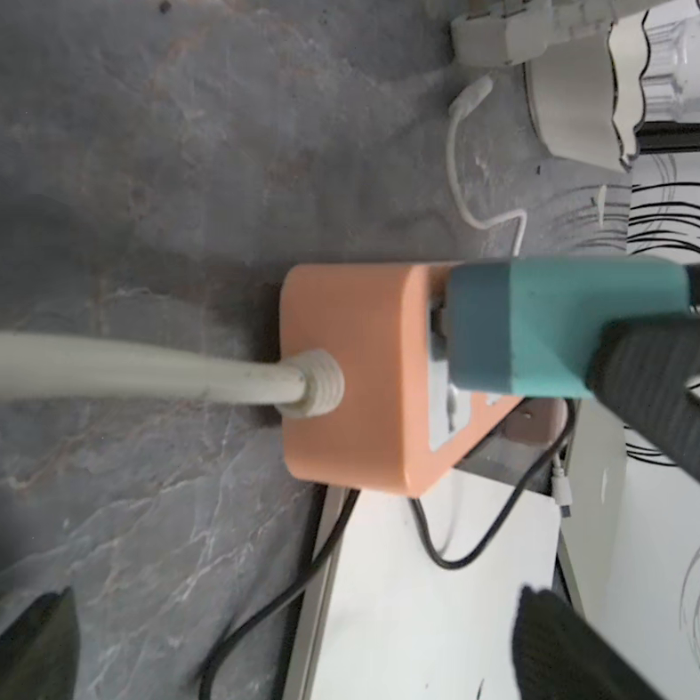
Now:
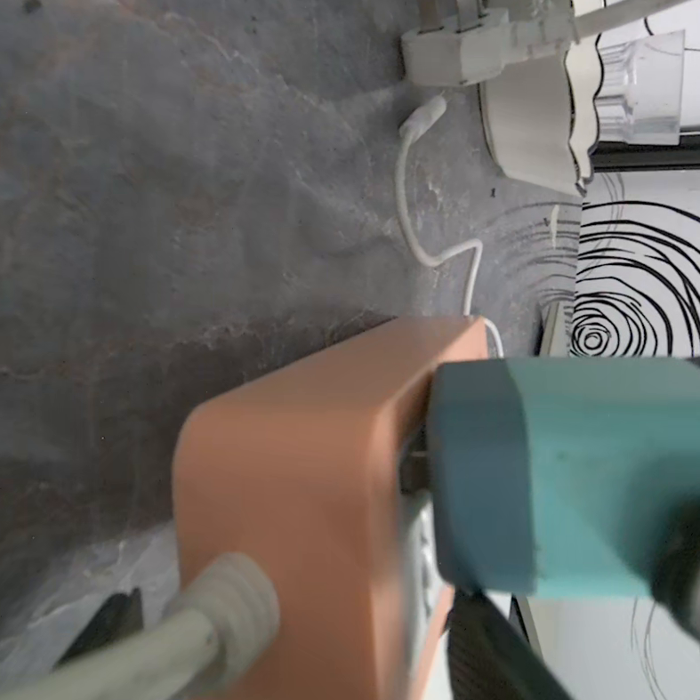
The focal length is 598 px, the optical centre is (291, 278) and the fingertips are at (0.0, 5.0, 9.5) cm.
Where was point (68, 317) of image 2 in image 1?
[188, 252]
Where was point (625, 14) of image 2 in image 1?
out of view
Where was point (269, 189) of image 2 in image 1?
[337, 158]
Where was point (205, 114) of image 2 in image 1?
[287, 92]
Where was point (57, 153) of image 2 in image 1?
[181, 123]
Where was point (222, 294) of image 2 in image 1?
[299, 245]
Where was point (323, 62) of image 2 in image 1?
[382, 47]
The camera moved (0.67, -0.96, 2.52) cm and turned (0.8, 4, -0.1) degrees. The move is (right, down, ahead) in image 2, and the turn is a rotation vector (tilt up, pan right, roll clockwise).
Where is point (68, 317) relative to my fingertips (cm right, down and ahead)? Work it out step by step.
Match in image 1: (188, 252)
Lens distortion: small
Corrected for the turn = (188, 252) rotated by (-0.8, -4, 0.1) degrees = (145, 260)
Disparity in x = 145 - 68 = 77 px
Pixels from centre = 145 - 291 = -146 px
Depth = (focal length * move right - pixels from centre * move ahead) / disparity = (598 * 0.67 - (-146) * 2.52) / 77 = (400.66 - (-367.92)) / 77 = 768.58 / 77 = 10.0 cm
Right of the camera = (x - centre x) * depth / focal length = (68 - 291) * 10.0 / 598 = -3.7 cm
Down from the camera = (y - centre y) * depth / focal length = (317 - 278) * 10.0 / 598 = 0.7 cm
From the fingertips = (right, down, depth) - fingertips = (-3.7, 0.7, 10.0) - (0.0, 5.0, 9.5) = (-3.7, -4.3, 0.5) cm
Would the fingertips close on that exact spot? no
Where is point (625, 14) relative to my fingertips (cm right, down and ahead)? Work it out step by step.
Match in image 1: out of view, so can't triangulate
Depth ~ 18.3 cm
Right of the camera ~ 10.3 cm
Down from the camera ~ -7.6 cm
From the fingertips = (right, down, depth) - fingertips = (10.3, -7.6, 18.3) - (0.0, 5.0, 9.5) = (10.3, -12.6, 8.8) cm
Would the fingertips close on that exact spot? no
